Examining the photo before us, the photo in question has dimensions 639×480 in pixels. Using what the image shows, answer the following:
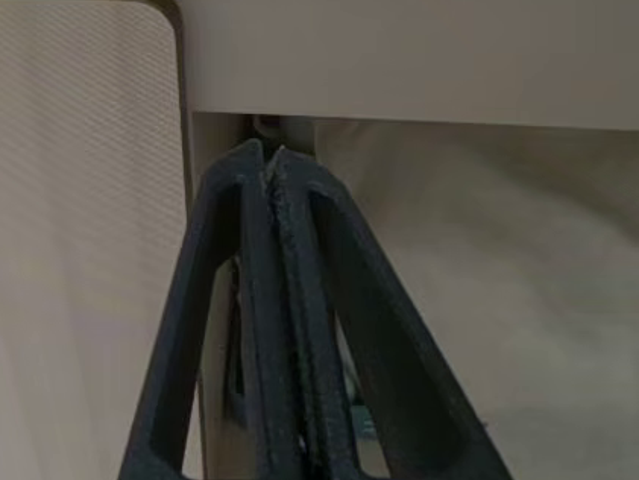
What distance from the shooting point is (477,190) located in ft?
2.390

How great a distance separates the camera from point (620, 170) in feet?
2.437

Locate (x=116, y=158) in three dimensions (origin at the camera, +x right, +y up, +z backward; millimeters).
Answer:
(-101, 40, -477)

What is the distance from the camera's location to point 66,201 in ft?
1.637

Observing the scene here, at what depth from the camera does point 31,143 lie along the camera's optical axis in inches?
18.57

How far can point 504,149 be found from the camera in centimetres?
74.7

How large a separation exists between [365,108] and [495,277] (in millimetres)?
281

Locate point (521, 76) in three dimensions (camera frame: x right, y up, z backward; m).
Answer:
(0.088, 0.073, -0.455)

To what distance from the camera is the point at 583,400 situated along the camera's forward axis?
29.16 inches

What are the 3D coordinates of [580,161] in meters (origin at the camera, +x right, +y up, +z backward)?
(0.186, 0.058, -0.750)

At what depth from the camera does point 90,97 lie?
0.452 metres

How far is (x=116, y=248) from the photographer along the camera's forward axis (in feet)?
1.709

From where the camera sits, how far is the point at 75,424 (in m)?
0.637

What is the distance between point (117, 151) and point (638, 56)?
0.239 metres
